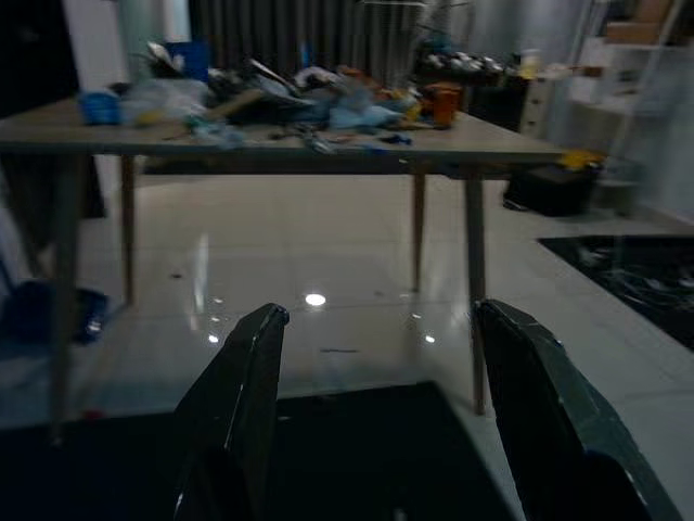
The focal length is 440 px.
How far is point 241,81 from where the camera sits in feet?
3.243

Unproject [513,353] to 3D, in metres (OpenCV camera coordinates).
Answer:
(0.032, 0.019, 0.088)

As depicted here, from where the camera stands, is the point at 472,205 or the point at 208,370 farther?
the point at 472,205

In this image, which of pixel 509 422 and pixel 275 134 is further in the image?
pixel 275 134

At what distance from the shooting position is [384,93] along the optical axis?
3.917 ft

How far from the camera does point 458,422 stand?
1154 mm

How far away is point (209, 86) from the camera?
957mm

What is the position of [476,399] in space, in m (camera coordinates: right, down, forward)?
(0.334, 0.381, 1.174)

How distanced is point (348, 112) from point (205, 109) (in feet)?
1.006

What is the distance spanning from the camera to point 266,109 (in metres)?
1.007

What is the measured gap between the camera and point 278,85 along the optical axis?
43.96 inches

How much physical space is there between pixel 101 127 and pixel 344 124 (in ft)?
1.611

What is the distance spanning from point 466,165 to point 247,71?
1.844 ft

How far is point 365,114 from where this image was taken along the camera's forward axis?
1.002 meters

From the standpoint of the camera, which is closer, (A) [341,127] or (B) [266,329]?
(B) [266,329]

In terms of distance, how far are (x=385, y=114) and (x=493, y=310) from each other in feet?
3.161

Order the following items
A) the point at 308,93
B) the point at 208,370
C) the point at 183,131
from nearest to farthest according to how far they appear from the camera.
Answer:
the point at 208,370, the point at 183,131, the point at 308,93

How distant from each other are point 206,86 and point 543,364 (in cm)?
103.0

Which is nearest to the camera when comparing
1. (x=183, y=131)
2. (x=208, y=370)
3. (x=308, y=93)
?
(x=208, y=370)

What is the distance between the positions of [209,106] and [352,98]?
12.38 inches

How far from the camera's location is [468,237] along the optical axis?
3.422 feet

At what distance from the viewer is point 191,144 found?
78.0cm

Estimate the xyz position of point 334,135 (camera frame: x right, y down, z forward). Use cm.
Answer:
(-3.3, -24.7, 90.6)
